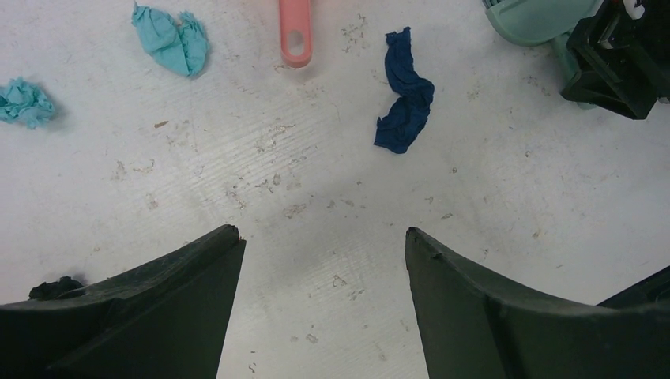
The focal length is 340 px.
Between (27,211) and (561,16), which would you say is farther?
(561,16)

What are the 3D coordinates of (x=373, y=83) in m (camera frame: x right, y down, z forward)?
(0.038, -0.103, 0.319)

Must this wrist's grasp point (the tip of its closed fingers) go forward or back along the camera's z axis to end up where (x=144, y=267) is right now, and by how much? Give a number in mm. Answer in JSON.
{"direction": "back", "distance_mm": 55}

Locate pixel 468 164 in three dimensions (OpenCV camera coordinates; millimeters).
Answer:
(132, -28, 331)

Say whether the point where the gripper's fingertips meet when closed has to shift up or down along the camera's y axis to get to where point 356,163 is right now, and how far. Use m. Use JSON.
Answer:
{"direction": "up", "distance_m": 0.046}

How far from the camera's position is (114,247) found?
30.1 centimetres

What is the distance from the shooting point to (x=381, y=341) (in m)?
0.330

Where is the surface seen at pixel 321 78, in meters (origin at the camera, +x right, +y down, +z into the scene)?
(-0.010, -0.106, 0.313)

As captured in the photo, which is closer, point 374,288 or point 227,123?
point 227,123

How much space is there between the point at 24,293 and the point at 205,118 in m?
0.219

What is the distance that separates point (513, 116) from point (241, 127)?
26.1 cm

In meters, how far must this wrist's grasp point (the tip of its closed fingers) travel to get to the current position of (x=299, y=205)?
0.169

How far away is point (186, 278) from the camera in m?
0.095

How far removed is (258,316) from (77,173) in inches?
8.01

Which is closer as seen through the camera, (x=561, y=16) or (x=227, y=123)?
(x=227, y=123)

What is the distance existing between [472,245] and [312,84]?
0.217 metres

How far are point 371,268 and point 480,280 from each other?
0.804 feet

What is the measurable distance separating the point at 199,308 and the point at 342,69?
10.38 inches

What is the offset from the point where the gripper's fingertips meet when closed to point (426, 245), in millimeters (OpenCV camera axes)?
(36, 0, -35)

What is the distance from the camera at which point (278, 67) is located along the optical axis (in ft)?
1.015

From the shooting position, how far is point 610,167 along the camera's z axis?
0.347m

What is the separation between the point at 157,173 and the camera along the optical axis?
0.302 m

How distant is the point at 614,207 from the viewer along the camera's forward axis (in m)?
0.349

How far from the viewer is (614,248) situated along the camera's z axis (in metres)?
0.351

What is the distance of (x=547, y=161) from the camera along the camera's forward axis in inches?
13.37
